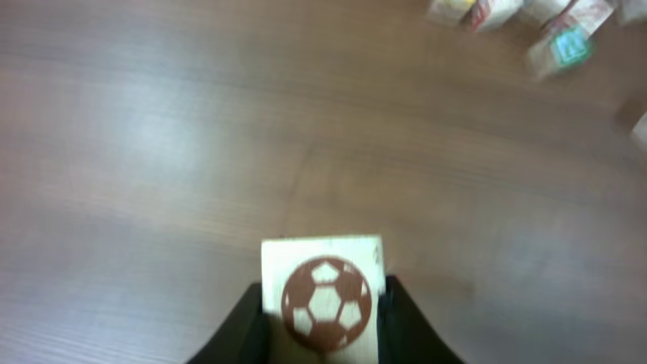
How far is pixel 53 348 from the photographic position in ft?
0.992

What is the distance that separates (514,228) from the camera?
314 millimetres

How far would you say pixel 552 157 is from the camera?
0.314 metres

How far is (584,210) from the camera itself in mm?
316

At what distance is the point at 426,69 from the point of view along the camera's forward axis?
30.9 cm

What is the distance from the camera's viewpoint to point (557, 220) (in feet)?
1.034

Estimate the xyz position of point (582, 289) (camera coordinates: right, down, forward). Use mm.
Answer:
(253, 104, 317)

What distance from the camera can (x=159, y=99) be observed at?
302 mm

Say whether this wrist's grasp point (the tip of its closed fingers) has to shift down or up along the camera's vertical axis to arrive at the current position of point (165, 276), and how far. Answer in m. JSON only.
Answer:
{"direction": "down", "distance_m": 0.054}

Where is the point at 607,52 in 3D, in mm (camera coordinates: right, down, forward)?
(274, -127, 314)

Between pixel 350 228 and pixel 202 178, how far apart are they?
0.476 feet

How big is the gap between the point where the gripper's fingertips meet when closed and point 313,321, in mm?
15

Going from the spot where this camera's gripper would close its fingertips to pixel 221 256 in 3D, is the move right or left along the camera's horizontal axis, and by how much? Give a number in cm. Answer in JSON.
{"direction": "left", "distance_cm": 9.4}

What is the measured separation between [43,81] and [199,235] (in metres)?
0.201

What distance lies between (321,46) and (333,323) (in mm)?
278

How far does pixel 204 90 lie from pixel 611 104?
39.0 centimetres

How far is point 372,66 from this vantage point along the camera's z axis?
0.308m

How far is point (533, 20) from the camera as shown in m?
0.311

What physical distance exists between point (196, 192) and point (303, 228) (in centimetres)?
10.5

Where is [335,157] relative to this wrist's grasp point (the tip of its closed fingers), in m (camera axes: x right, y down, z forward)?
(0.011, -0.058, 0.212)

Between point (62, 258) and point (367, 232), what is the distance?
0.285 metres

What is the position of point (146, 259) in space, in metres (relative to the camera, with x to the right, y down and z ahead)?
(-0.166, 0.071, 0.304)
